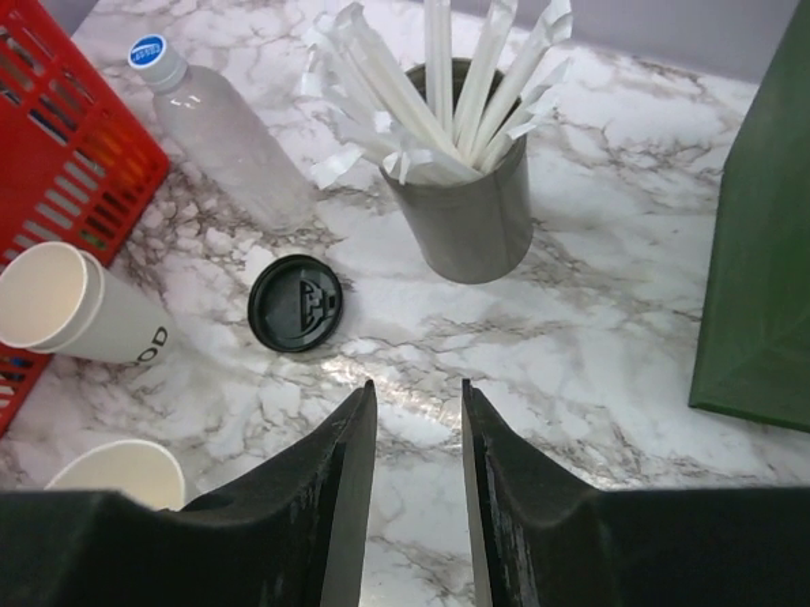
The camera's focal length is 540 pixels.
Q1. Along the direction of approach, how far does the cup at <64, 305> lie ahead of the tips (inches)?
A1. ~8.6 inches.

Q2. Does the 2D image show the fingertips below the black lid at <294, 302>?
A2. Yes.

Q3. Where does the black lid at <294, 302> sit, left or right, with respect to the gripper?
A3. Left.

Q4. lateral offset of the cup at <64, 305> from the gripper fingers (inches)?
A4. Left 11.9 inches.

